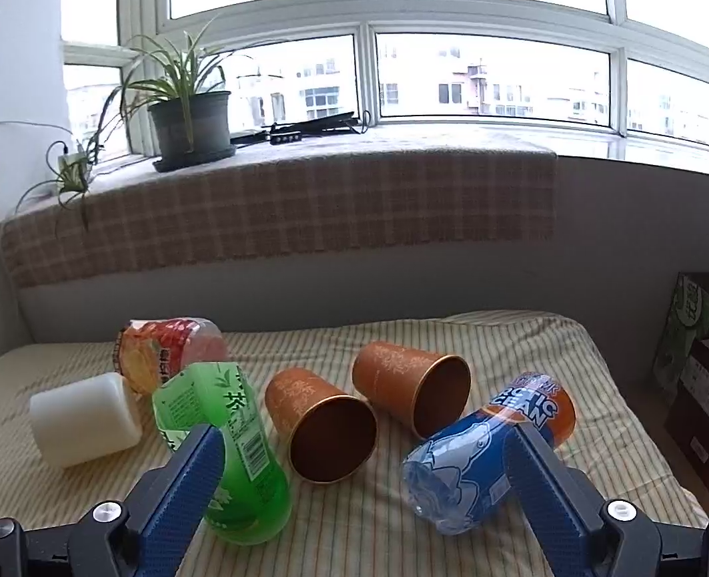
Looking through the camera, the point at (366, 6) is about 103.4 cm away.
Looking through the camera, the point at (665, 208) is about 52.8 cm away.
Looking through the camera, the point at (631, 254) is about 56.4 cm away.
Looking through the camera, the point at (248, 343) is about 47.9 cm away.
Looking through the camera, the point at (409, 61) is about 114.9 cm away.
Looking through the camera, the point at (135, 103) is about 54.6 cm away.
